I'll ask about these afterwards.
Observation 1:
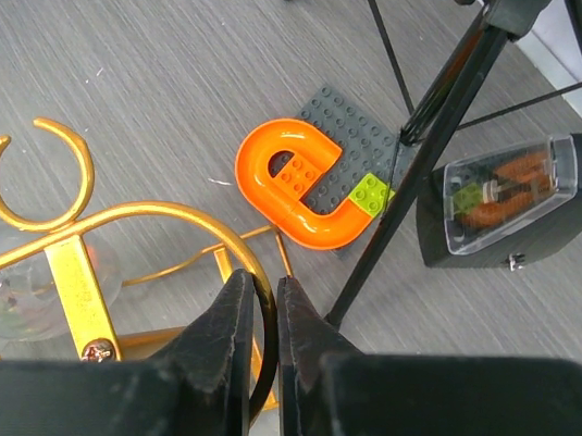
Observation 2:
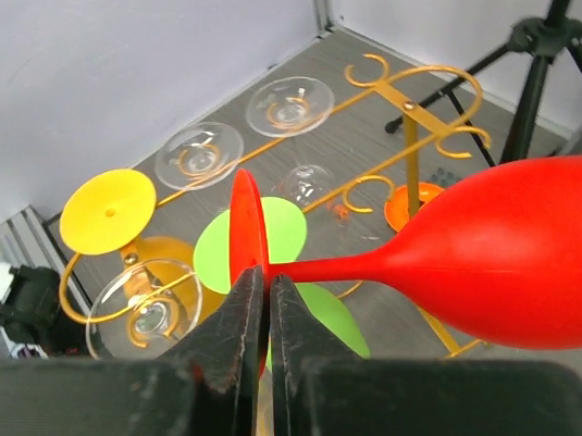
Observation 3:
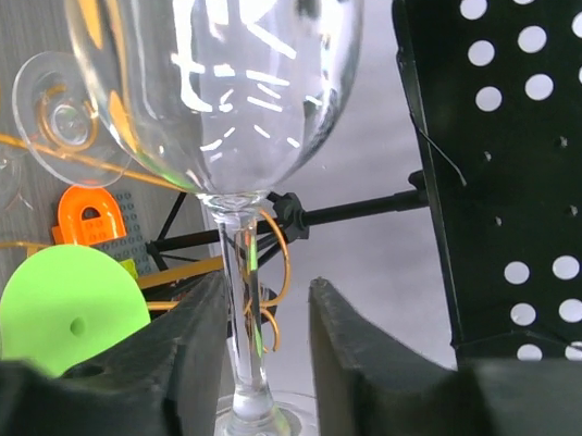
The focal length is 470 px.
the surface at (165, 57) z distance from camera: 9.4 cm
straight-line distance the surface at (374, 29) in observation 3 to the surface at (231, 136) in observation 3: 67.8 cm
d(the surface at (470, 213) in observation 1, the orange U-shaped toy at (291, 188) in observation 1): 16.1 cm
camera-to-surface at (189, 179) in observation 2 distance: 35.0 cm
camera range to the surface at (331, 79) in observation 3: 10.8 cm
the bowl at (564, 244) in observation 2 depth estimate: 16.0 cm
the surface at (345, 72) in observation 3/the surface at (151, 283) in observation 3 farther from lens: The surface at (151, 283) in observation 3
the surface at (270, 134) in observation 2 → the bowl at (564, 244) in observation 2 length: 23.9 cm
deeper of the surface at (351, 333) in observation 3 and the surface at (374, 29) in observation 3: The surface at (374, 29) in observation 3
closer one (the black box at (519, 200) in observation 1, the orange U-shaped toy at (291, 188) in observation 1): The black box
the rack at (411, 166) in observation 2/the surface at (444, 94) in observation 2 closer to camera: The rack at (411, 166) in observation 2
